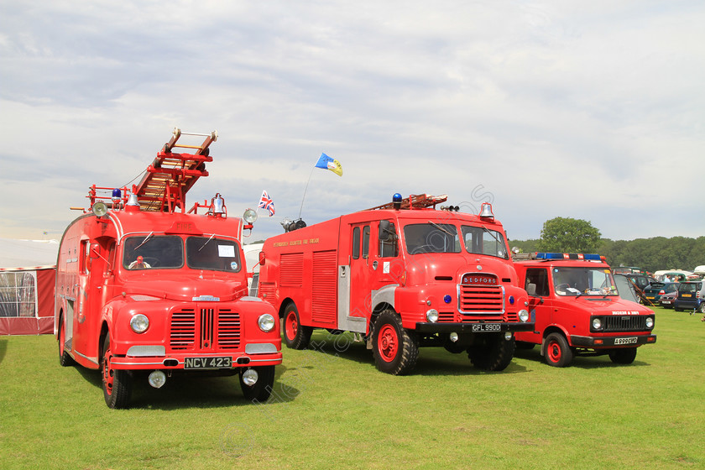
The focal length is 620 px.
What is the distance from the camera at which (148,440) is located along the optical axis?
20.8 feet

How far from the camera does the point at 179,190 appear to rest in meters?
10.5

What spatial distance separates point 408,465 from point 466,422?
1957 mm

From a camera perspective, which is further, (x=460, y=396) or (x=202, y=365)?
(x=460, y=396)

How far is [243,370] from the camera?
26.4ft

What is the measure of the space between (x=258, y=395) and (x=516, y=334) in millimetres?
7141

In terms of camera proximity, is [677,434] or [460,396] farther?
[460,396]

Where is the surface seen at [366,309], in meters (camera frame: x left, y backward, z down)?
(-0.27, -12.07, 1.45)

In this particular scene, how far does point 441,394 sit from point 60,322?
304 inches

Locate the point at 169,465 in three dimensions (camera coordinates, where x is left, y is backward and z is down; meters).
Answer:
(1.65, -5.57, 2.08)

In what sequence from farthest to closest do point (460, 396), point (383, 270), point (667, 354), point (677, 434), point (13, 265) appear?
1. point (13, 265)
2. point (667, 354)
3. point (383, 270)
4. point (460, 396)
5. point (677, 434)

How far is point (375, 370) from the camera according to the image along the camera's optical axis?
37.9 feet

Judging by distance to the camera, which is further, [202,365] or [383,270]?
[383,270]

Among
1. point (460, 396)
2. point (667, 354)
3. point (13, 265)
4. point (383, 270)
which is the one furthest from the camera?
point (13, 265)

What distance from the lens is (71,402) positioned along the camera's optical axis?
8.28m

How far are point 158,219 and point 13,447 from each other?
4.01m

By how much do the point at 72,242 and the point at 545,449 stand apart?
29.8 feet

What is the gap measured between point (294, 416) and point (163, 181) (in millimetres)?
5517

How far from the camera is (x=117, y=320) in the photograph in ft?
24.0

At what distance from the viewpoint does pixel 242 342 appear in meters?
7.74

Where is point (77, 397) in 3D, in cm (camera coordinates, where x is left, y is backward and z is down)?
(384, -862, 227)

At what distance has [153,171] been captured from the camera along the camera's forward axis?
408 inches

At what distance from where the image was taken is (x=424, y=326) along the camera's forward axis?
10141 millimetres
